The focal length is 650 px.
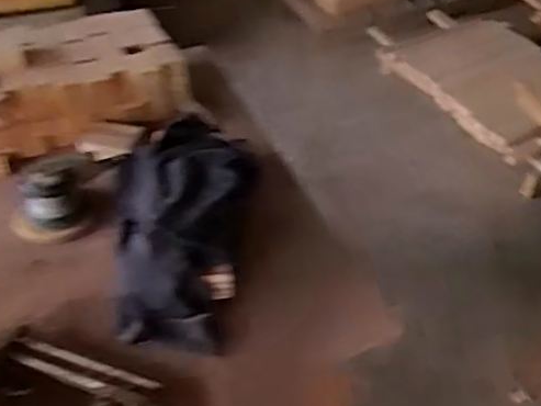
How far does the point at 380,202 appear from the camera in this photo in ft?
7.12

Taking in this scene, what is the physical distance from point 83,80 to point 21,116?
110mm

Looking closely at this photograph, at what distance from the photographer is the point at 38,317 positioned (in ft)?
2.97

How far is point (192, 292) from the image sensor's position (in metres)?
0.87

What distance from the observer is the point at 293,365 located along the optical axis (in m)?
0.83

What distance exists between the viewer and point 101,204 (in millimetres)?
1018

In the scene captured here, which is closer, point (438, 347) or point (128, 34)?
point (128, 34)

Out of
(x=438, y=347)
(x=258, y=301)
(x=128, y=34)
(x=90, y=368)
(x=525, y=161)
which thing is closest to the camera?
(x=90, y=368)

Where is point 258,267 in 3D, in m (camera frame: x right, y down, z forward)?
(-0.015, 0.087, 0.895)

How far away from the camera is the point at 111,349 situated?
85.8cm

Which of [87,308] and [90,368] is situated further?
[87,308]

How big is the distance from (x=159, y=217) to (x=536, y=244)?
1435 mm

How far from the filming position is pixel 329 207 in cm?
216.7

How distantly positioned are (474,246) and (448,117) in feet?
1.60

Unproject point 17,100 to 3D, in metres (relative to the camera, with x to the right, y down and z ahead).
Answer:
(-0.386, -0.157, 1.094)

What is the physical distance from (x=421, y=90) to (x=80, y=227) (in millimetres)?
1600

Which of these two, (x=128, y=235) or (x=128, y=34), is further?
(x=128, y=34)

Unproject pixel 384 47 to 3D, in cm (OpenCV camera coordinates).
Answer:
(42.4, -57.4, 240.7)

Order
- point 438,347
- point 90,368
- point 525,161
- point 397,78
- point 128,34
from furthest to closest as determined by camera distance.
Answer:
point 397,78 → point 525,161 → point 438,347 → point 128,34 → point 90,368

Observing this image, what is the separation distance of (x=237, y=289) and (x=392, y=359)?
0.85m

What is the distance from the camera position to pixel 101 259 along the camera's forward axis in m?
0.94

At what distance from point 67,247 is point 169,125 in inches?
9.73

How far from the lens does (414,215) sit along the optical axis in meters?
2.14
